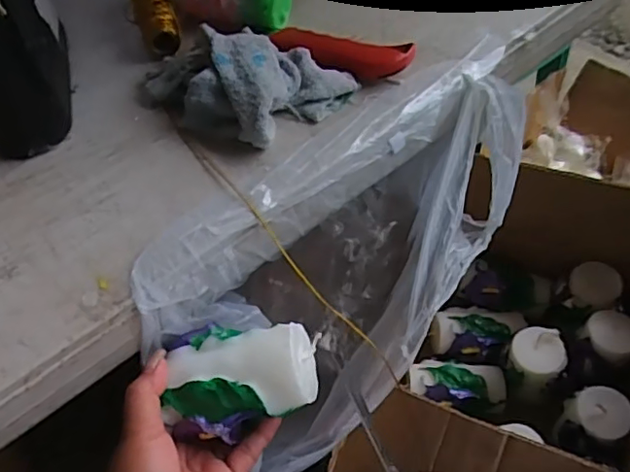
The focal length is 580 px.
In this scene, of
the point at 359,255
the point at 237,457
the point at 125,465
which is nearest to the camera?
the point at 125,465

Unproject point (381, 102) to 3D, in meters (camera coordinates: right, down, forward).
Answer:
(0.051, -0.102, 0.438)

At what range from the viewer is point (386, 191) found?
2.085 ft

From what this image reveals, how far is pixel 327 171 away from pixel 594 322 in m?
0.378

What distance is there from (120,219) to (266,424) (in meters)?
0.167

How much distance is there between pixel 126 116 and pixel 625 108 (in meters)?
0.961

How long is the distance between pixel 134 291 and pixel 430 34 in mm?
318

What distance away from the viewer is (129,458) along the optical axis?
0.323 metres

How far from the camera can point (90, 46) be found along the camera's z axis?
1.715ft

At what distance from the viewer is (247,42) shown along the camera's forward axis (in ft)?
1.382

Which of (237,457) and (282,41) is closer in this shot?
(237,457)

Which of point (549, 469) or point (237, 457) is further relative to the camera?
point (549, 469)

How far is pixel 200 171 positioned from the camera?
408 millimetres

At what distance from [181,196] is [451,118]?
224 mm

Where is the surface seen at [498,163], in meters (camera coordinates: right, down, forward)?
(0.155, -0.061, 0.486)

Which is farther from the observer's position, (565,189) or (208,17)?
(565,189)

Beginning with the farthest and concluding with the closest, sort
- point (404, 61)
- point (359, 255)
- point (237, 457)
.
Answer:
point (359, 255), point (404, 61), point (237, 457)

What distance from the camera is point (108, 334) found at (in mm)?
350

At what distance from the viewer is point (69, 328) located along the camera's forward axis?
1.117 feet

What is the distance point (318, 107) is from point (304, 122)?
0.015m

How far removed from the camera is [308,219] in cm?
41.7

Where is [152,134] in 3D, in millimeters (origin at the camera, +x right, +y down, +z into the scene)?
(-124, -77, 439)

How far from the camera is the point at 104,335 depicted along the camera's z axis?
34.9cm
